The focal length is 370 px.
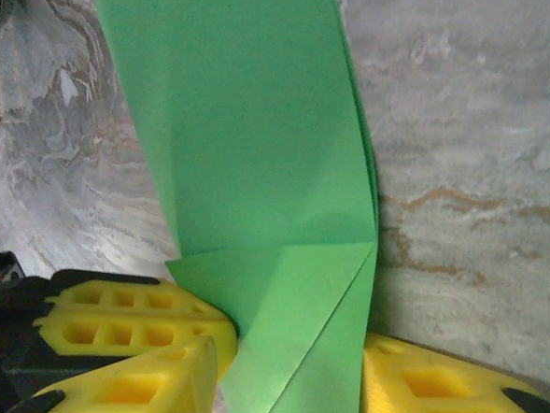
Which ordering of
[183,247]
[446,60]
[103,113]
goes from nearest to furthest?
1. [446,60]
2. [183,247]
3. [103,113]

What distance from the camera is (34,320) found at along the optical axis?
11.5cm

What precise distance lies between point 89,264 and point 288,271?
7.53 inches

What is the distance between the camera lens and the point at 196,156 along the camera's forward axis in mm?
126

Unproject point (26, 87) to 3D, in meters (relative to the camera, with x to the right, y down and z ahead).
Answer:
(-0.165, -0.079, 0.243)

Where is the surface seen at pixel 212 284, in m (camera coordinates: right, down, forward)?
(-0.024, 0.029, 0.137)

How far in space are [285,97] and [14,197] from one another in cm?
36.8

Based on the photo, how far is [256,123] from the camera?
0.341 ft

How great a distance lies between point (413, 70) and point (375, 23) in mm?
13

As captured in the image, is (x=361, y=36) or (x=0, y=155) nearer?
(x=361, y=36)

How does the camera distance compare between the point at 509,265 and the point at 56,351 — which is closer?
the point at 509,265

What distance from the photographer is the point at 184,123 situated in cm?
12.6

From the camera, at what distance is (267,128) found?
0.102 metres

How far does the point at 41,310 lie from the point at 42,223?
8.86 inches

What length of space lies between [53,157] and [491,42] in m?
0.255

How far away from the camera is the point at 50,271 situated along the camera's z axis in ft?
1.089

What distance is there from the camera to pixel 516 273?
0.223ft

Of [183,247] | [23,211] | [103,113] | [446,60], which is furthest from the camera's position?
[23,211]

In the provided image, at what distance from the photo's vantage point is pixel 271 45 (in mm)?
93

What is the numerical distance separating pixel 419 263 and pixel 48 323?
0.365ft

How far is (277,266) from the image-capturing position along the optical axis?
112 millimetres

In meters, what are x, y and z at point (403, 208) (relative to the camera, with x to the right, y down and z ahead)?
(0.029, 0.001, 0.081)

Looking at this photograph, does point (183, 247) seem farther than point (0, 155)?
No
